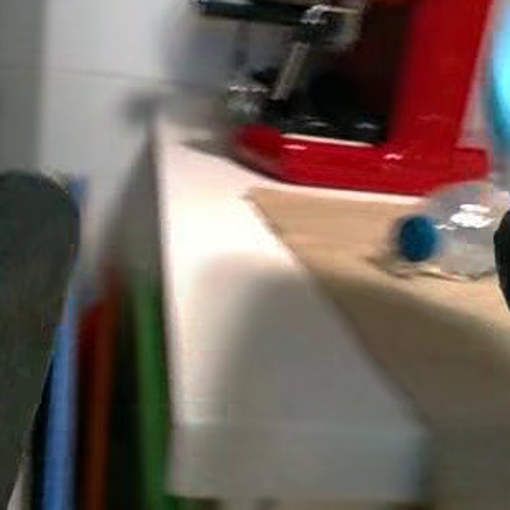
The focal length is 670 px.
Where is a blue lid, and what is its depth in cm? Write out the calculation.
Location: (417, 235)
Endpoints: (416, 215), (416, 261)
Apparent size = 261 - 215 = 46 px
Actual size ≈ 2.8 cm
Depth = focal length · actual size / apparent size = 670 · 2.8 / 46 = 40.8 cm
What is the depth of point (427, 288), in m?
0.41
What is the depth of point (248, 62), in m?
0.80
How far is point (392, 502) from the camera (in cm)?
27.4
